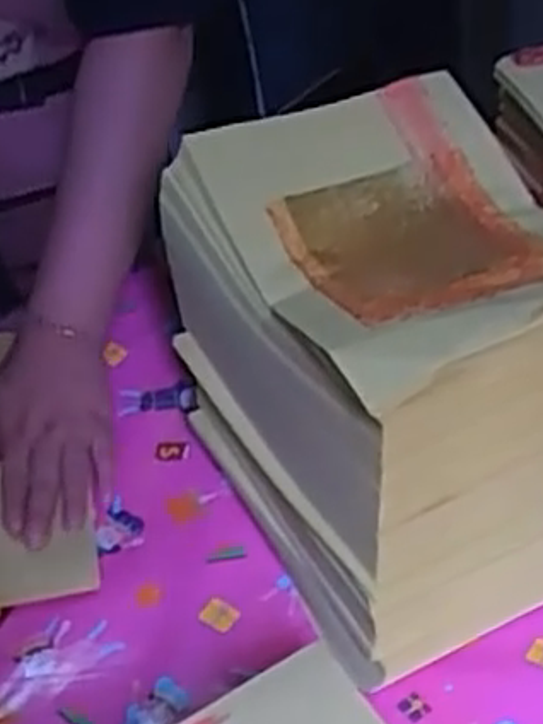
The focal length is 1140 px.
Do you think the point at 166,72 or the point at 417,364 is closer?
the point at 417,364

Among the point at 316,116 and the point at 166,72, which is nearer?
the point at 316,116

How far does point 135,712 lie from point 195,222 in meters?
0.278

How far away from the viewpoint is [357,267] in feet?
1.900

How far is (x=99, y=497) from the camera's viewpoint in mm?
748

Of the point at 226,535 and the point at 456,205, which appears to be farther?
the point at 226,535

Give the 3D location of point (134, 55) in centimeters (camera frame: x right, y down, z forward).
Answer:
(-9.0, -20.1, 79.8)

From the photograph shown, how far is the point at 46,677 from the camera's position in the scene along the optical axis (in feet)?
2.191

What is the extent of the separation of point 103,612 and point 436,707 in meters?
0.212

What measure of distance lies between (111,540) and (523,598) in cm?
26.8

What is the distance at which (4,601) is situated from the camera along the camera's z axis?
2.304 ft

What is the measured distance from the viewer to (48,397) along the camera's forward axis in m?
0.768

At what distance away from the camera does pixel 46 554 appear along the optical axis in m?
0.721

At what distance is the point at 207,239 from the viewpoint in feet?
1.996

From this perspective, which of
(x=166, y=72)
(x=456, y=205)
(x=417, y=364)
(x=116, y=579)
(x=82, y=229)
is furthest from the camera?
(x=82, y=229)

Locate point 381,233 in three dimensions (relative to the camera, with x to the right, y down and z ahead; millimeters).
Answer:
(57, -65, 594)

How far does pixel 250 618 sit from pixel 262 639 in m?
0.015

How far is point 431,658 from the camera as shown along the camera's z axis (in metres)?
0.626

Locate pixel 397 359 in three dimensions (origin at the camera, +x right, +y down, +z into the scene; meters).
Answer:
(0.054, -0.001, 0.489)

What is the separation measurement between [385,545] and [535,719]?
164 millimetres

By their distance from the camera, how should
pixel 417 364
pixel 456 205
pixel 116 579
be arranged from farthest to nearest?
pixel 116 579, pixel 456 205, pixel 417 364

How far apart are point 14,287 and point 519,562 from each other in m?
0.483

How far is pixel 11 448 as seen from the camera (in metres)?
0.769
